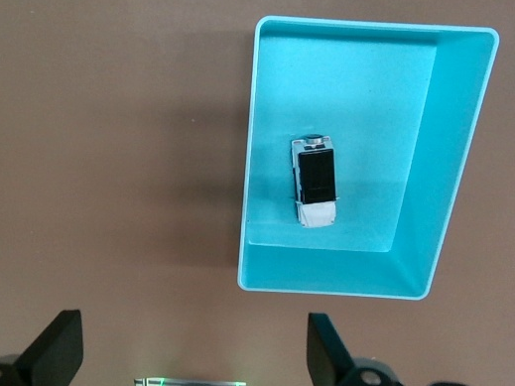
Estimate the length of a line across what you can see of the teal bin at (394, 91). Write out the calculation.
Actual size ≈ 25.6 cm
Opposite edges: (247, 150), (463, 165)
Apparent size = √((463 − 247)² + (165 − 150)²) = 217 px
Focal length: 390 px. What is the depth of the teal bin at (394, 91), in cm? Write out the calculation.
Depth = focal length × actual size / apparent size = 390 × 25.6 / 217 = 46.0 cm
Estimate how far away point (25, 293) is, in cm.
61.4
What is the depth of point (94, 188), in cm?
54.9
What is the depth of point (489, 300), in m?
0.593
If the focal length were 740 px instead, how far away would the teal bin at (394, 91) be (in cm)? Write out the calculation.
Depth = focal length × actual size / apparent size = 740 × 25.6 / 217 = 87.3 cm
